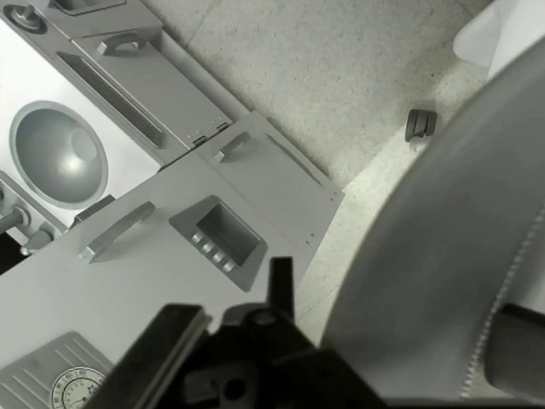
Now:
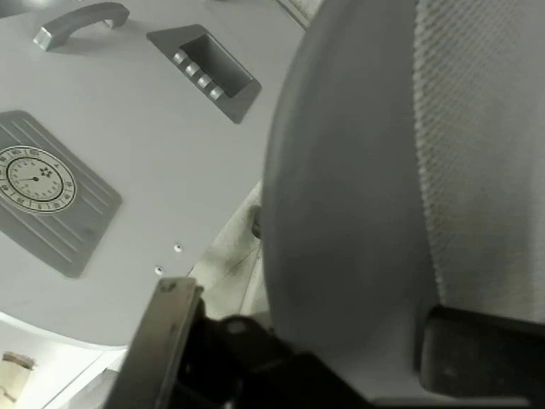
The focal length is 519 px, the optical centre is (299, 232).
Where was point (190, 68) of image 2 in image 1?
[206, 246]
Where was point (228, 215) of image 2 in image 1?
hidden
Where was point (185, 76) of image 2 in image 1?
[202, 255]
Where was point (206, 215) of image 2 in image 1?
hidden
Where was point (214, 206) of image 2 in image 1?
hidden
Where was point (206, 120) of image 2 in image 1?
[220, 295]
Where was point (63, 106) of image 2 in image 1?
[104, 316]
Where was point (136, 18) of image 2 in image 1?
[161, 206]
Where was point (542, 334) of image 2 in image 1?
on the gripper
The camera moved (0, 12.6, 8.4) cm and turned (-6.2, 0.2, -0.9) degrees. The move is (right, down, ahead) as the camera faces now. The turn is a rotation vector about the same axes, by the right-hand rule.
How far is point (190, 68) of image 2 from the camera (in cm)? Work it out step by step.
Same point in image 1: (206, 246)
Lens distortion: small
Without the rotation = (206, 246) rotated by (6.2, -0.2, 0.9) degrees = (204, 188)
Parallax in y = 188 - 68 = 120 px
Pixels from centre = 188 - 232 = -44 px
Depth = (focal length * move down - pixels from centre * move ahead) / parallax = (519 * 12.6 - (-44) * 8.4) / 120 = (6539.4 - (-369.6)) / 120 = 6909 / 120 = 57.6 cm
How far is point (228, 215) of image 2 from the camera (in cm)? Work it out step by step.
Same point in image 1: hidden, so can't triangulate
Depth: about 50.0 cm
